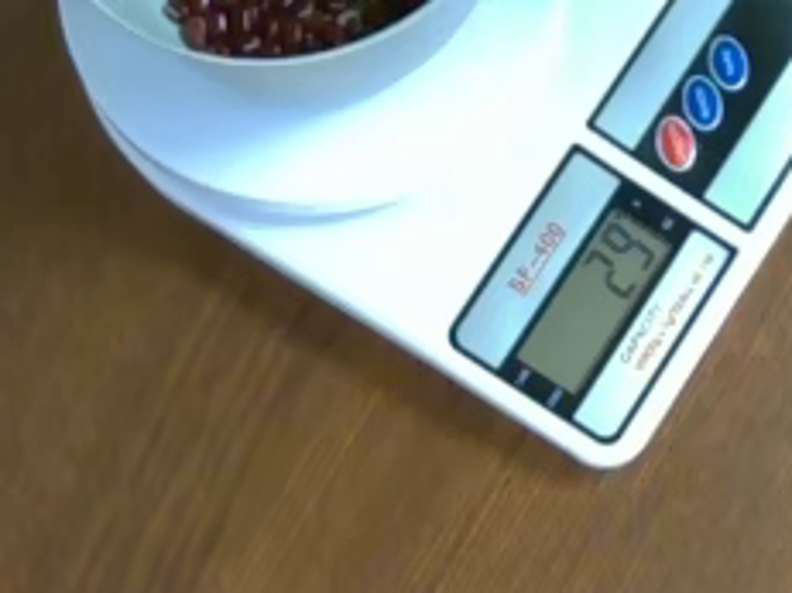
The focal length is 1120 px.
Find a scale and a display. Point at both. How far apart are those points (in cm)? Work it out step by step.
Scale: at (536, 207), depth ≈ 31.3 cm
Display: at (625, 251), depth ≈ 31.4 cm
Gap in the image plane ≈ 2.8 cm
Depth gap = 31.4 - 31.3 = 0.1 cm
Distance = √(gap in the image plane² + depth gap²) = √(2.8² + 0.1²) = 2.8 cm
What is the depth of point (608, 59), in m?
0.32
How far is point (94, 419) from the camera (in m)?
0.33
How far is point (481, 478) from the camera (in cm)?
32.5
